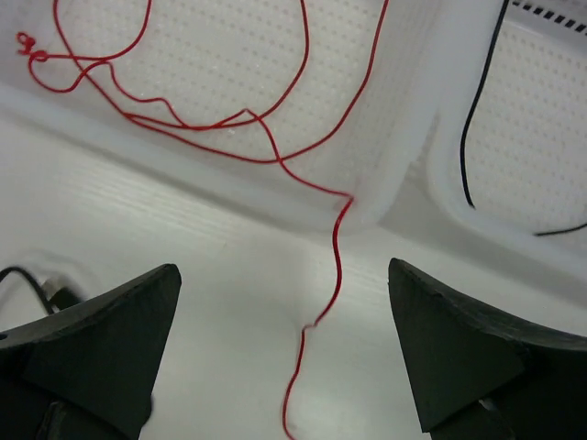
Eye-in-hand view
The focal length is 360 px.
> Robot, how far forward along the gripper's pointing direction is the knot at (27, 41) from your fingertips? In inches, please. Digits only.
8.9
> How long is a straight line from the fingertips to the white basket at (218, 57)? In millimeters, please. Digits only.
241
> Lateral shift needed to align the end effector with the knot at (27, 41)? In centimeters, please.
left by 21.5
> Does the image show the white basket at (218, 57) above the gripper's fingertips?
yes
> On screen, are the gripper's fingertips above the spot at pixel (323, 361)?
yes
